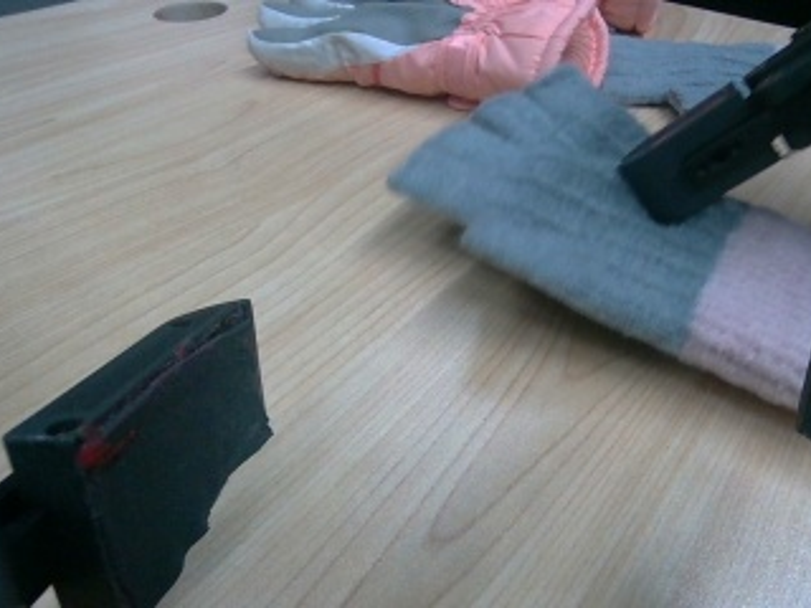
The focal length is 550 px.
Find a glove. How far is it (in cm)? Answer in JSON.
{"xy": [465, 49], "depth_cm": 25.2}
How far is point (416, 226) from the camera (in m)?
0.208
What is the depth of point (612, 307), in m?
0.150
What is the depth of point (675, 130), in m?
0.159
